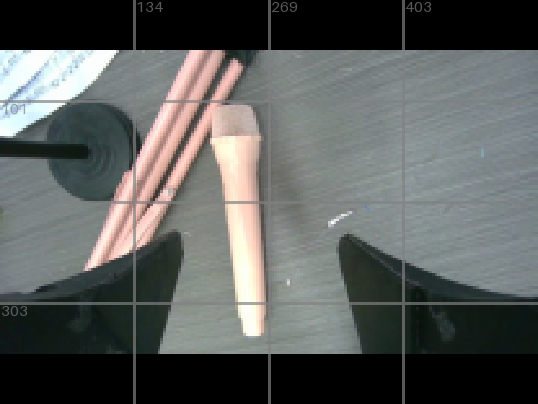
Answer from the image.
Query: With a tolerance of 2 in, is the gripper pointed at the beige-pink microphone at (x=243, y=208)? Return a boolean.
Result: false
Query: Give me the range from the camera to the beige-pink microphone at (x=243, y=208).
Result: about 10.2 in
